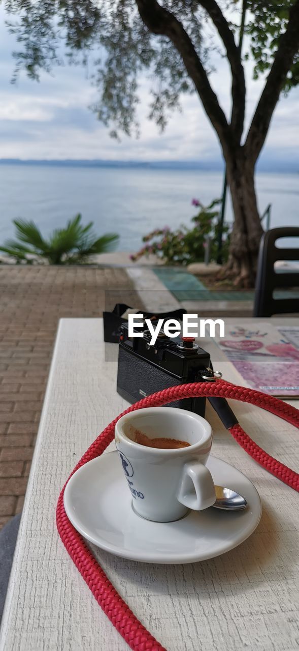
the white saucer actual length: 12 centimetres
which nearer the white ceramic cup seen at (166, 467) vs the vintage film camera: The white ceramic cup
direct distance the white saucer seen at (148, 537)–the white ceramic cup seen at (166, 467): 5 centimetres
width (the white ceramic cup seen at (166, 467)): 7 centimetres
